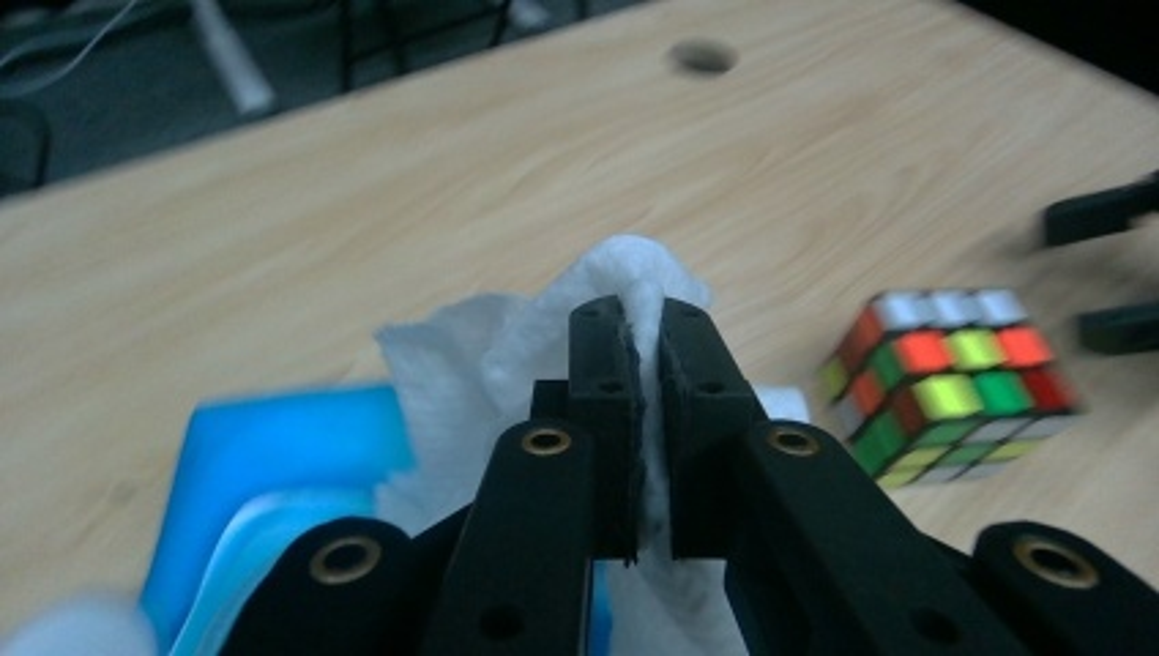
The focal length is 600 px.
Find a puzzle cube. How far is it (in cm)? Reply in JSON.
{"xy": [947, 389], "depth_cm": 20.0}
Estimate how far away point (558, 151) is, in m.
0.358
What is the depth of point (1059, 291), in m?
0.308
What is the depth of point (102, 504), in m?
0.221
